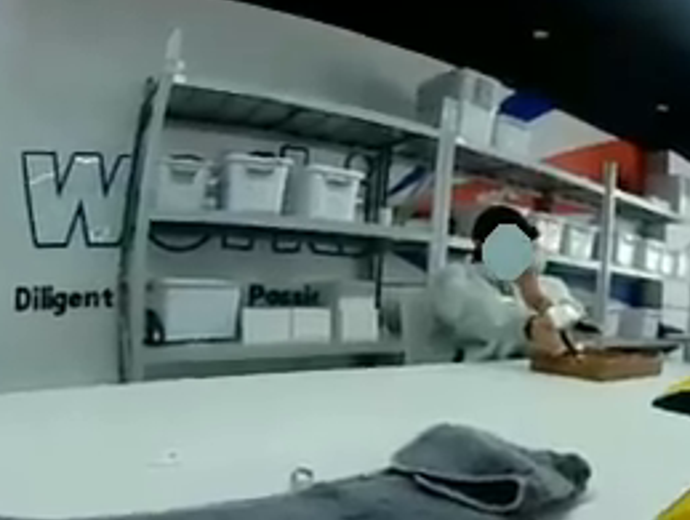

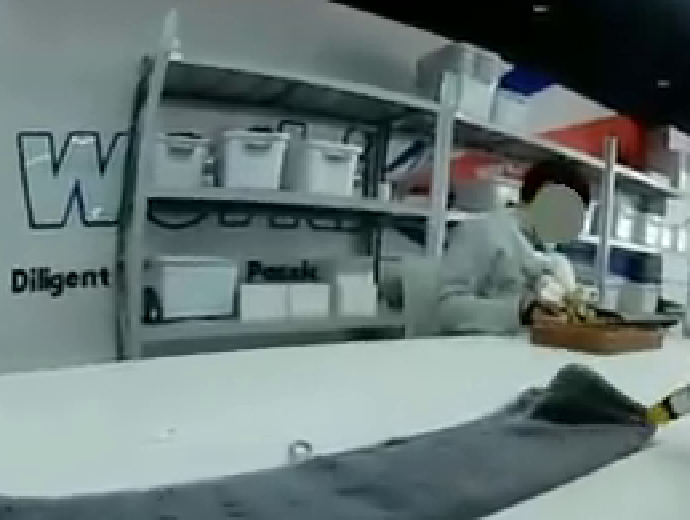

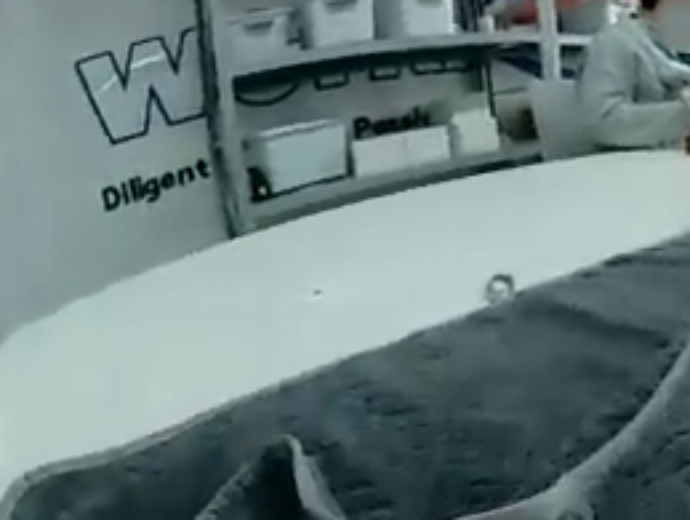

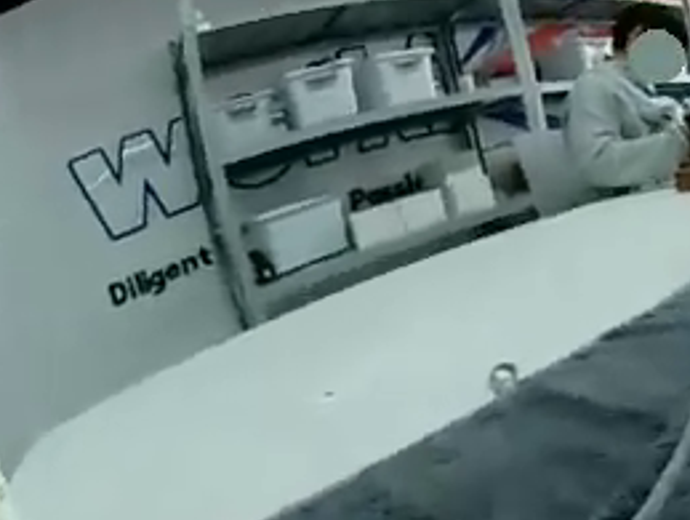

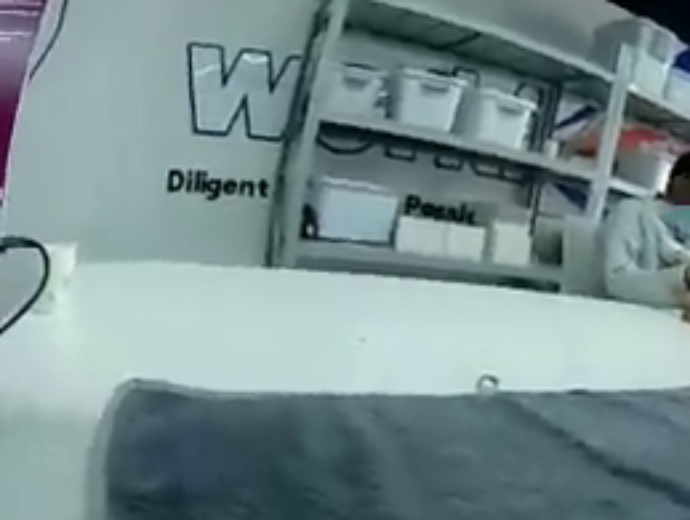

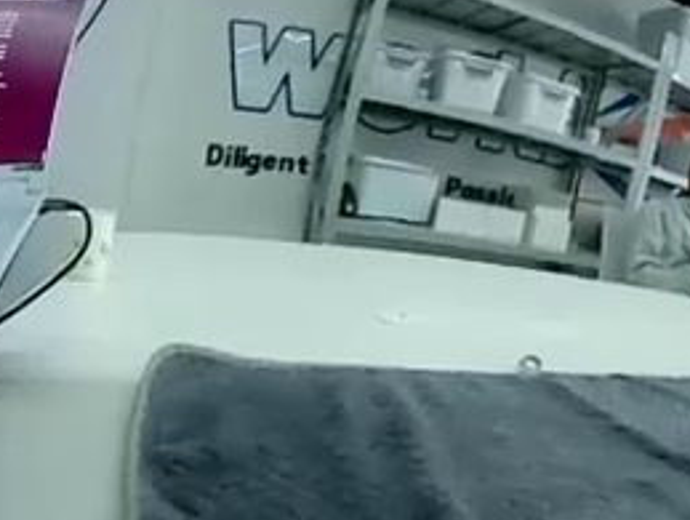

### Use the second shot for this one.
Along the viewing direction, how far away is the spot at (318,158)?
2.54 meters

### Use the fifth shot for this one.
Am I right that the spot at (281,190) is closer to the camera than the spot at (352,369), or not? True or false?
false

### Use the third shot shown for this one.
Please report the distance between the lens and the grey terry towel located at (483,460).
0.20 meters

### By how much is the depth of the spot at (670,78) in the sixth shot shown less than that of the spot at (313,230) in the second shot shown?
0.70 meters

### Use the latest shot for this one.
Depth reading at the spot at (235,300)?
0.69 meters

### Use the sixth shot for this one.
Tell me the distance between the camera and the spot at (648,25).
2.81 meters

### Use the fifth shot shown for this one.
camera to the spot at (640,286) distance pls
1.56 meters

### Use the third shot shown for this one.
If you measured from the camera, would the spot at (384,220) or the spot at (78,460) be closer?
the spot at (78,460)

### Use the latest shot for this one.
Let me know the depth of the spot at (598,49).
2.59 meters

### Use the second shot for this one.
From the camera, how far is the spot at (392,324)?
2.82 meters

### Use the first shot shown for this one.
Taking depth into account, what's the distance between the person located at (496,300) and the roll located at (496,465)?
1.33 meters

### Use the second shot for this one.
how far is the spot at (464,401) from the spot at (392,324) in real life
2.06 meters

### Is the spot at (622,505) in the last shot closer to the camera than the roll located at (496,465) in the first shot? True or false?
true

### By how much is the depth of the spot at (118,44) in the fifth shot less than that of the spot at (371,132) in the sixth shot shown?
0.40 meters

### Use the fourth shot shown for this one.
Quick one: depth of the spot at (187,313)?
2.61 meters

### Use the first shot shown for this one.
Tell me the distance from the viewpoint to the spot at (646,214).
4.30 meters

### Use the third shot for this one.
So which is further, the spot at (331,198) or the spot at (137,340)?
the spot at (331,198)

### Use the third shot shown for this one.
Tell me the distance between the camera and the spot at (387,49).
2.21 meters

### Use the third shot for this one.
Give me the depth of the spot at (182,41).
2.49 meters

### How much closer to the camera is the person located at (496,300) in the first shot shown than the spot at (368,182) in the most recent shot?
0.79 meters

